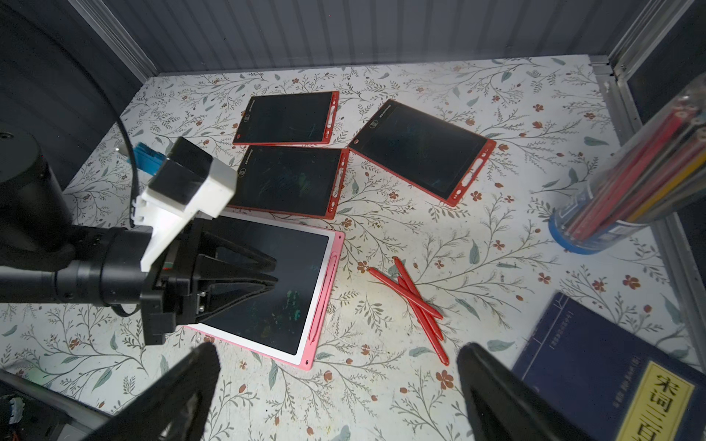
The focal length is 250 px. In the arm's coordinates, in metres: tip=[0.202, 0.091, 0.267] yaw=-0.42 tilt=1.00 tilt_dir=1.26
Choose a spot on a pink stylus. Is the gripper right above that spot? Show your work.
Pink stylus: at (324, 293)
Where the gripper would land: (379, 367)
Gap right in the picture ≈ -0.074 m
Gap up in the picture ≈ 0.087 m
Picture right, in the arm's axes = (cos(yaw), sin(yaw)) = (cos(-0.42), sin(-0.42)) = (0.913, -0.408)
Picture up, in the arm's axes = (-sin(yaw), cos(yaw)) = (0.408, 0.913)
Move = gap right * picture right + gap up * picture up = -0.074 * (0.913, -0.408) + 0.087 * (0.408, 0.913) = (-0.032, 0.110) m
Goal = tip + move = (0.202, 0.091) + (-0.032, 0.110) = (0.170, 0.201) m
Distance to move = sqrt((-0.032)^2 + 0.110^2) = 0.115 m
Lined up (within 0.02 m)? 0.115 >= 0.02, so no
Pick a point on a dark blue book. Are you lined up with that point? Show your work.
Dark blue book: at (596, 362)
Where the gripper would land: (379, 367)
Gap right in the picture ≈ 0.233 m
Gap up in the picture ≈ 0.005 m
Picture right, in the arm's axes = (cos(yaw), sin(yaw)) = (cos(-0.42), sin(-0.42)) = (0.913, -0.408)
Picture up, in the arm's axes = (-sin(yaw), cos(yaw)) = (0.408, 0.913)
Move = gap right * picture right + gap up * picture up = 0.233 * (0.913, -0.408) + 0.005 * (0.408, 0.913) = (0.215, -0.090) m
Goal = tip + move = (0.202, 0.091) + (0.215, -0.090) = (0.417, 0.001) m
Distance to move = sqrt(0.215^2 + (-0.090)^2) = 0.233 m
Lined up (within 0.02 m)? 0.233 >= 0.02, so no
